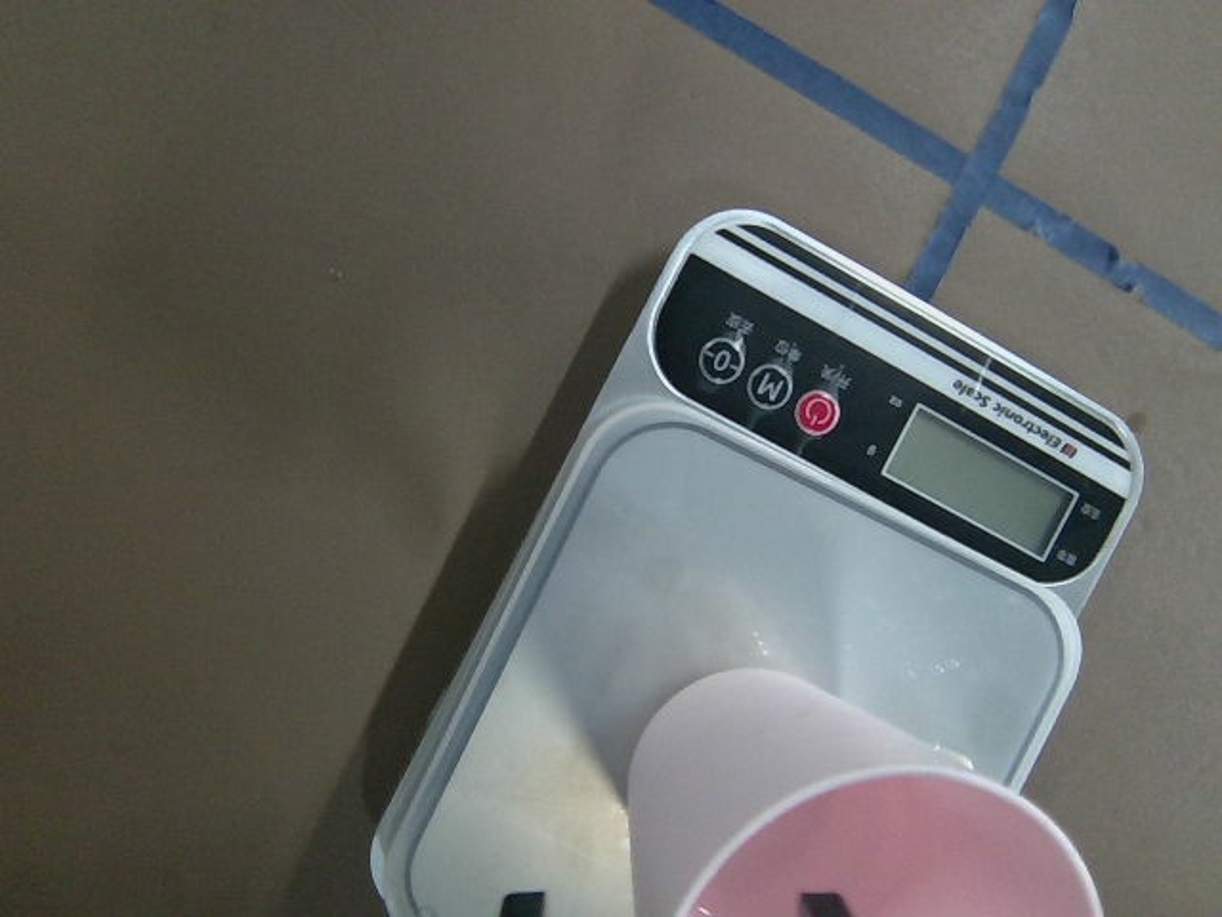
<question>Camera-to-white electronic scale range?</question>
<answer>0.22 m</answer>
